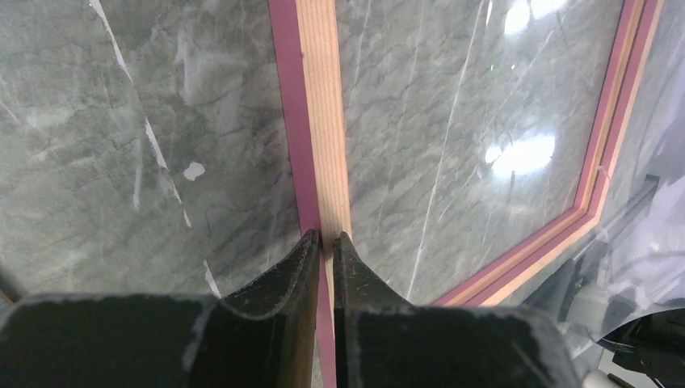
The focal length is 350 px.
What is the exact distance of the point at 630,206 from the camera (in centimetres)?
50.5

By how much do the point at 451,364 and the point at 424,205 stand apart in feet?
0.613

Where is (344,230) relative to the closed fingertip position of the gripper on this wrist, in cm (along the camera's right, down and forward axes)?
(0.7, -0.3, 0.0)

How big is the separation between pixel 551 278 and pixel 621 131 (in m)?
0.171

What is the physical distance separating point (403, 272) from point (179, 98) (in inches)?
6.41

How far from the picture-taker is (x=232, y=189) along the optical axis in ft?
0.449

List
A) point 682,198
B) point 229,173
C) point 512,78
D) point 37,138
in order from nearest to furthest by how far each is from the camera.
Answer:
point 37,138, point 229,173, point 512,78, point 682,198

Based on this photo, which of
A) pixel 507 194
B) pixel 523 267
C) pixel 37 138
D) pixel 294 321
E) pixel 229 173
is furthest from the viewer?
pixel 523 267

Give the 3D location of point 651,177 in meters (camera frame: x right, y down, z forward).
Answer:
(0.478, -0.029, 0.532)

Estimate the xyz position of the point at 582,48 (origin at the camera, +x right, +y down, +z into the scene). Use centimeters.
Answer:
(18.8, -11.5, 26.8)

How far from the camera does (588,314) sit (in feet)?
1.275

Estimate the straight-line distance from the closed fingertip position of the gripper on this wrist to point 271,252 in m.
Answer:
0.028

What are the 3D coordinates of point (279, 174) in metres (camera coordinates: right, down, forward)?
(-0.026, -0.009, 0.147)

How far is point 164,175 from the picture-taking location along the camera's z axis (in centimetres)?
12.1

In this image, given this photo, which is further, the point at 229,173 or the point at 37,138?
the point at 229,173

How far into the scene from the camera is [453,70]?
0.622ft

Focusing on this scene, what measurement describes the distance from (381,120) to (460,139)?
2.68 inches

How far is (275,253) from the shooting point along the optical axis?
0.160 m

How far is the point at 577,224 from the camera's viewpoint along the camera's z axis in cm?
35.0

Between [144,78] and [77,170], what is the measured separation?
0.035m

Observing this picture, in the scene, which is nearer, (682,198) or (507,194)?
(507,194)

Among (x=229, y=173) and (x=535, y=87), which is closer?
(x=229, y=173)

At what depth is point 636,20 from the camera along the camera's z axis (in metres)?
0.296

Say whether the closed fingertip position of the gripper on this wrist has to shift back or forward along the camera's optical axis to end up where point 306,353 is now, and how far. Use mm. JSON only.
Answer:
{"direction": "back", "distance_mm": 57}

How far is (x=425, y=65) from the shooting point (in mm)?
176

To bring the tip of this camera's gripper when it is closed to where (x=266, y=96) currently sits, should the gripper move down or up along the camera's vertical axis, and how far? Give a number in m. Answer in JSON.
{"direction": "up", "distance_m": 0.056}
